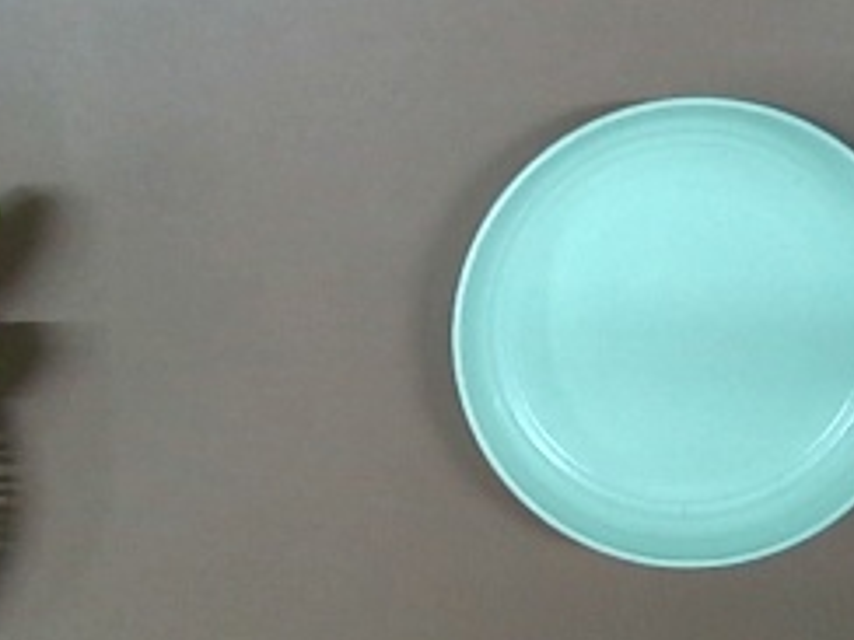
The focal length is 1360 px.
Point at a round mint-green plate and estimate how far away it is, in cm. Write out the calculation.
Pixel: (694, 337)
Opposite edges: (694, 99), (694, 564)
Apparent span = 564 - 99 = 465 px
Actual span ≈ 19.8 cm
Depth = focal length × actual span / apparent span = 1360 × 19.8 / 465 = 57.9 cm
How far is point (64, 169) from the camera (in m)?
0.57
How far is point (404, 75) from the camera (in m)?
0.57
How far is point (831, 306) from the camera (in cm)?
57.2
